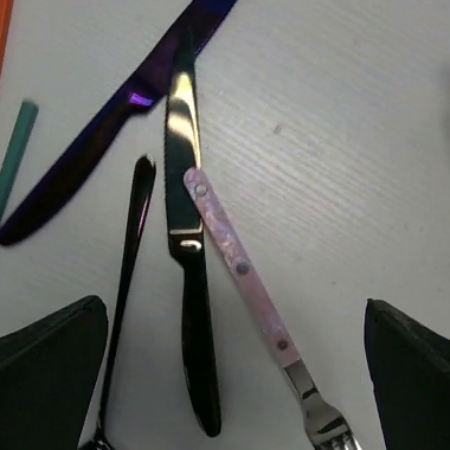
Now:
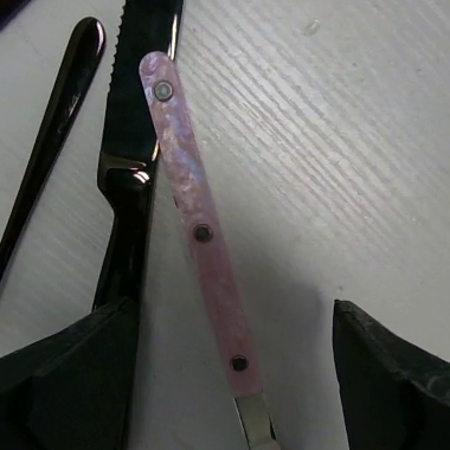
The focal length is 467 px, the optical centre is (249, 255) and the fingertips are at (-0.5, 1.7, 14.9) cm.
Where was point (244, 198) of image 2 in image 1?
[260, 241]
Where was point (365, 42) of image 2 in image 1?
[312, 129]
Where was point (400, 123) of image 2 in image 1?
[346, 173]
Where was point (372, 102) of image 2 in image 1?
[325, 164]
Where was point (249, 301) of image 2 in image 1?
[278, 304]
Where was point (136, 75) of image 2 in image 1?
[182, 184]
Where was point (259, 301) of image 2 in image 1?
[285, 302]
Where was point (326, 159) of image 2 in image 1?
[305, 205]
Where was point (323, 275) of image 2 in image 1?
[322, 277]
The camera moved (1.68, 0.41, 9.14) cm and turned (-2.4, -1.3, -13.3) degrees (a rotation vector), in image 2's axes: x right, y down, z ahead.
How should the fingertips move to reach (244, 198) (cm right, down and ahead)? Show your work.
Same point in image 1: (260, 241)
Lens distortion: small
Corrected for the turn = (260, 241) rotated by (2.4, 1.3, 13.3) degrees = (276, 226)
Disparity in x = 276 - 244 = 32 px
Pixels from centre = 276 - 249 = 27 px
Depth = (focal length * move right - pixels from centre * move ahead) / disparity = (467 * 1.68 - 27 * 9.14) / 32 = (784.56 - 246.78) / 32 = 537.78 / 32 = 16.8 cm
Right of the camera = (x - centre x) * depth / focal length = (244 - 249) * 16.8 / 467 = -0.2 cm
Down from the camera = (y - centre y) * depth / focal length = (198 - 255) * 16.8 / 467 = -2.1 cm
Offset = (right, down, depth) - fingertips = (-0.2, -2.1, 16.8) - (-0.5, 1.7, 14.9) = (0.3, -3.8, 1.9) cm
Would the fingertips close on that exact spot? no
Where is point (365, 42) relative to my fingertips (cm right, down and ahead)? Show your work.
Same point in image 1: (312, 129)
Lens distortion: small
Corrected for the turn = (312, 129) rotated by (2.4, 1.3, 13.3) degrees = (354, 127)
Disparity in y = 127 - 42 = 85 px
Pixels from centre = 127 - 255 = -128 px
Depth = (focal length * move down - pixels from centre * move ahead) / disparity = (467 * 0.41 - (-128) * 9.14) / 85 = (191.47 - (-1169.92)) / 85 = 1361.39 / 85 = 16.0 cm
Right of the camera = (x - centre x) * depth / focal length = (365 - 249) * 16.0 / 467 = 4.0 cm
Down from the camera = (y - centre y) * depth / focal length = (42 - 255) * 16.0 / 467 = -7.3 cm
Offset = (right, down, depth) - fingertips = (4.0, -7.3, 16.0) - (-0.5, 1.7, 14.9) = (4.5, -9.0, 1.1) cm
Would the fingertips close on that exact spot? no
